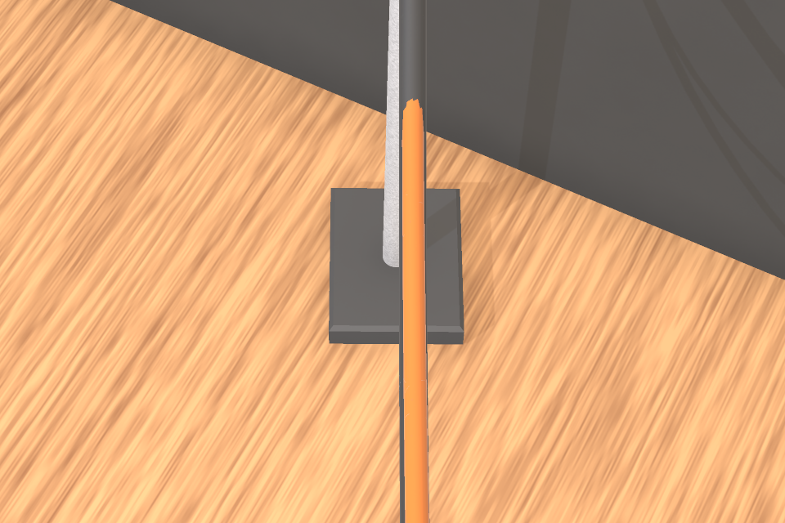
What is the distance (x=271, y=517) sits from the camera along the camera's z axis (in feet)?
2.757

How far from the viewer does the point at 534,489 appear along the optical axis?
85.0 centimetres

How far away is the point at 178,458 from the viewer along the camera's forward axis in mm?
855

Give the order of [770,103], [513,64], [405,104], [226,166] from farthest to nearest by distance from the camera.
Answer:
1. [226,166]
2. [513,64]
3. [770,103]
4. [405,104]

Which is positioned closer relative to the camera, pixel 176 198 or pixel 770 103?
pixel 770 103

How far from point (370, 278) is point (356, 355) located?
0.119 ft

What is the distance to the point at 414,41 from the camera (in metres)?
0.646

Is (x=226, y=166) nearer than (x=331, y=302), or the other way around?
(x=331, y=302)

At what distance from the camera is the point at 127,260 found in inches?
35.85

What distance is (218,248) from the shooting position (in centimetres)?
91.5

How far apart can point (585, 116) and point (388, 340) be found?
136 mm

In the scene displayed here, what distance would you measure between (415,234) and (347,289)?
26.3 centimetres

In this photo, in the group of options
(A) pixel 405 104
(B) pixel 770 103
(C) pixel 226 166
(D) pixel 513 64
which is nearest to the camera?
(A) pixel 405 104

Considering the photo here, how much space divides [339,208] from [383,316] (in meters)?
0.062

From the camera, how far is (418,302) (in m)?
0.615

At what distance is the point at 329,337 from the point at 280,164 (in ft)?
0.344

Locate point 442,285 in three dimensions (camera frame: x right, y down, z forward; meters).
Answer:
(0.023, 0.011, 0.888)

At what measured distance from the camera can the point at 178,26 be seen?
985 mm

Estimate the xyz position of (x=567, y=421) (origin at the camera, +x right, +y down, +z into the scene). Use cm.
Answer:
(7.8, 7.1, 86.9)

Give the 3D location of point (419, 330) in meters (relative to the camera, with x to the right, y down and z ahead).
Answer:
(0.009, 0.022, 0.611)

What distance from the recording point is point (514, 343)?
89.0 cm

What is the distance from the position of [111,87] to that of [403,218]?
1.221ft
